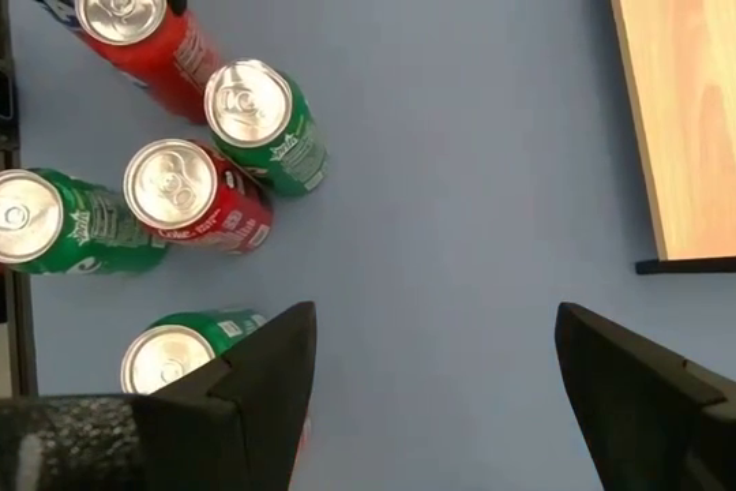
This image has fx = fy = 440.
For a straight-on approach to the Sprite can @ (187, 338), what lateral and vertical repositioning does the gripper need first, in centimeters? Left: 13.2 centimetres, down: 8.0 centimetres.
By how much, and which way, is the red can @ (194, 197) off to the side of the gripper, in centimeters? Left: 13.2 centimetres.
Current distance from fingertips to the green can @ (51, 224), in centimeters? 25.7 centimetres.
